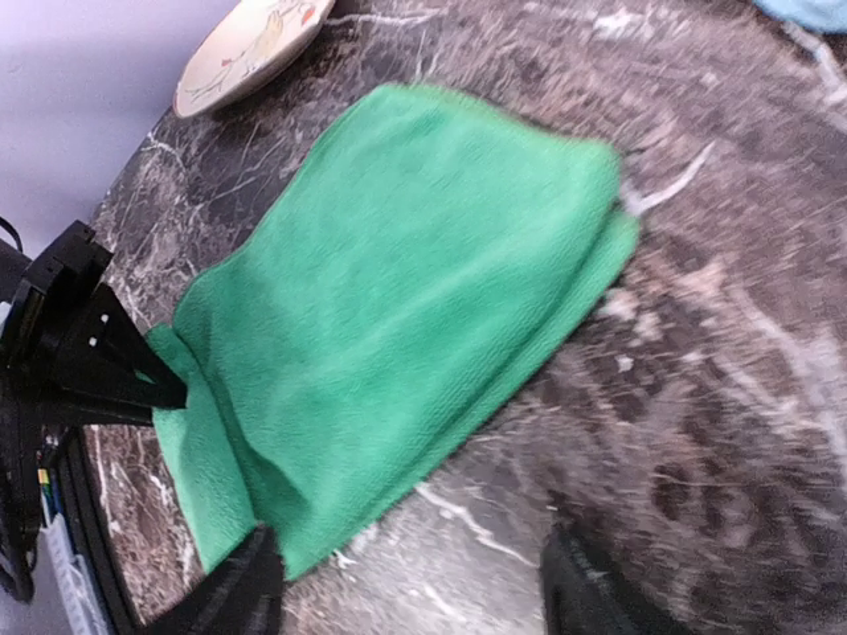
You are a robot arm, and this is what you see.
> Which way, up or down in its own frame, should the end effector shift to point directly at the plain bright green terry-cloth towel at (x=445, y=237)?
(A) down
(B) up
(B)
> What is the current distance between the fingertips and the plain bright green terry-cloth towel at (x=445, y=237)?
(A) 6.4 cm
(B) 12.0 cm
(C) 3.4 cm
(B)
